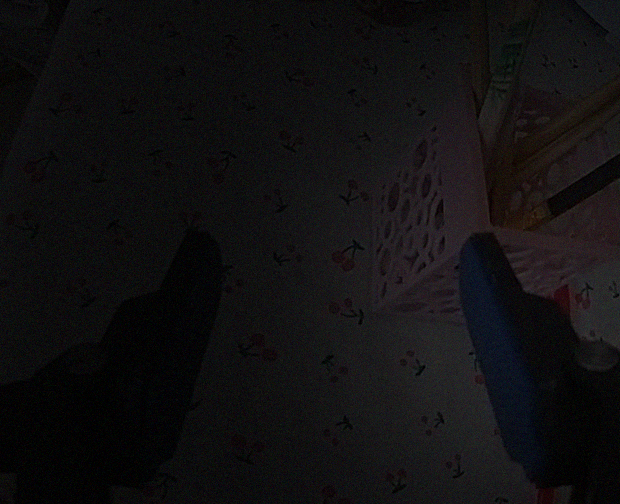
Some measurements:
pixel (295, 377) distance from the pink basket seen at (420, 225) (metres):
0.08
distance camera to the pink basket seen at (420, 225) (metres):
0.24
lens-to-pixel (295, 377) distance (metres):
0.25
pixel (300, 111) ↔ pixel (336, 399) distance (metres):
0.15
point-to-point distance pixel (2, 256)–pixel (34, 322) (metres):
0.03
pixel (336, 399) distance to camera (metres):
0.25
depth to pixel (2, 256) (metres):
0.22
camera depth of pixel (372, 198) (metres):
0.30
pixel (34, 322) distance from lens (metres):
0.22
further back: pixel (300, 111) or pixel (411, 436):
pixel (300, 111)
